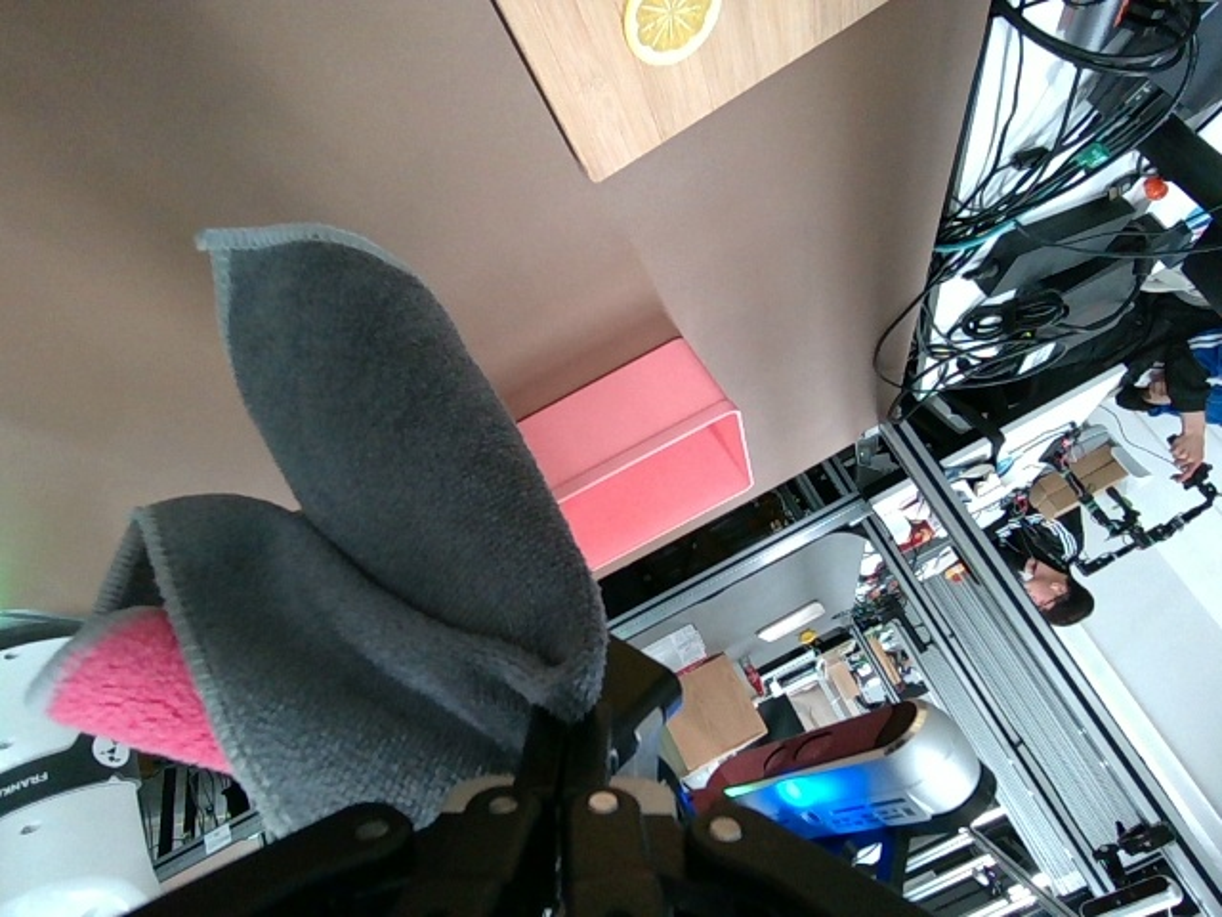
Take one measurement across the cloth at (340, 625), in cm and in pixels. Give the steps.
True span ≈ 12.9 cm
Opposite edges: (267, 822), (452, 324)
Span in pixels = √((452 − 267)² + (822 − 324)²) = 531 px
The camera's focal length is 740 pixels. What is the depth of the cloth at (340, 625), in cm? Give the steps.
Depth = focal length × true span / span in pixels = 740 × 12.9 / 531 = 18.0 cm
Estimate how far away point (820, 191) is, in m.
0.639
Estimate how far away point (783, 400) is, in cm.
102.3
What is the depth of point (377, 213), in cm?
45.9
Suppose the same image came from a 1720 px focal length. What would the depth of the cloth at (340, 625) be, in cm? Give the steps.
Depth = focal length × true span / span in pixels = 1720 × 12.9 / 531 = 41.8 cm
